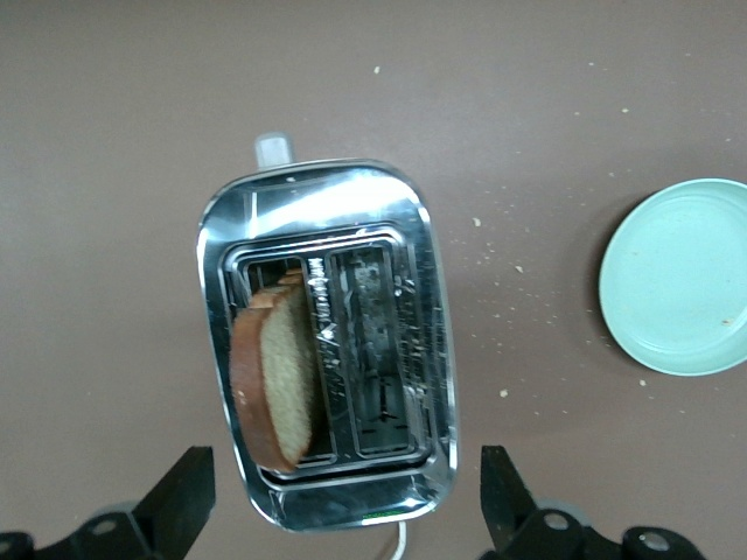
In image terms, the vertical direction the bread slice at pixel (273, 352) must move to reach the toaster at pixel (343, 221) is up.
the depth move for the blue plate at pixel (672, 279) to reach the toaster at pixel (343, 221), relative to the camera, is closer
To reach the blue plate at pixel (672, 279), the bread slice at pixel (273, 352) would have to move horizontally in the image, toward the right.
